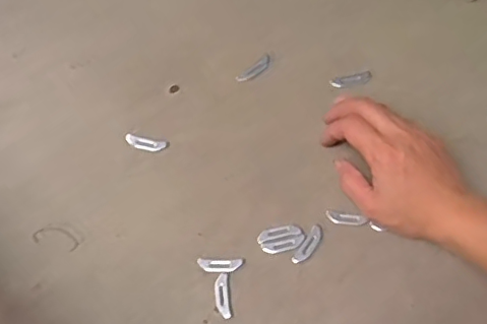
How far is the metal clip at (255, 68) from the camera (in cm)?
50.0
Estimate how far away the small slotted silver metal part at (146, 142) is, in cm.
48.3
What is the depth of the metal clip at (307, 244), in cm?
45.3
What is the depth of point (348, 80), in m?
0.49
